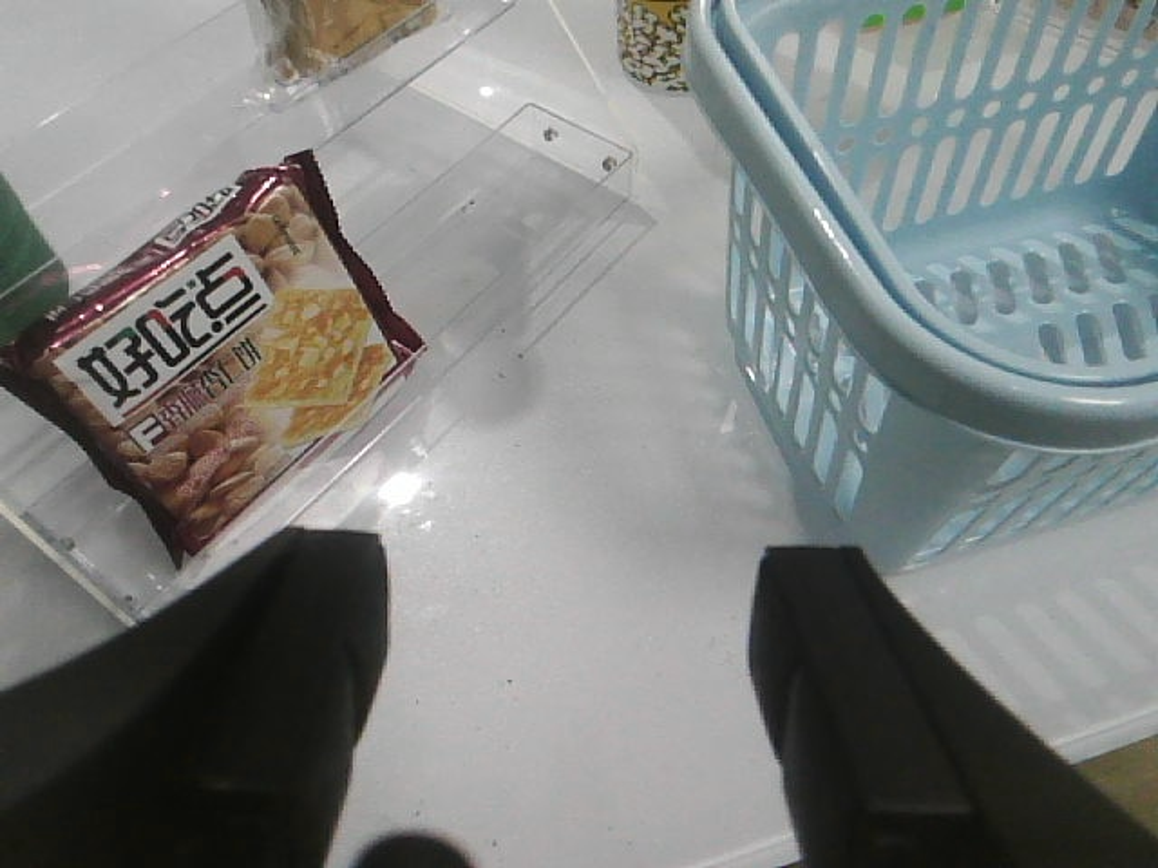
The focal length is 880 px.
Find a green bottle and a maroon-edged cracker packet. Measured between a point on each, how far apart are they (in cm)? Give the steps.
Green bottle: at (33, 275), depth ≈ 33.3 cm
Maroon-edged cracker packet: at (243, 342), depth ≈ 36.3 cm
Difference in the image plane ≈ 7.0 cm
Depth difference = 36.3 − 33.3 = 3.0 cm
Distance = √(difference in the image plane² + depth difference²) = √(7.0² + 3.0²) = 7.6 cm
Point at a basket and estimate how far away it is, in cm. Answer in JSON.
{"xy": [943, 261], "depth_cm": 48.4}
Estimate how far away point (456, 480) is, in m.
0.423
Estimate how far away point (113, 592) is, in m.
0.393
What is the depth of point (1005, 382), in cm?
22.7
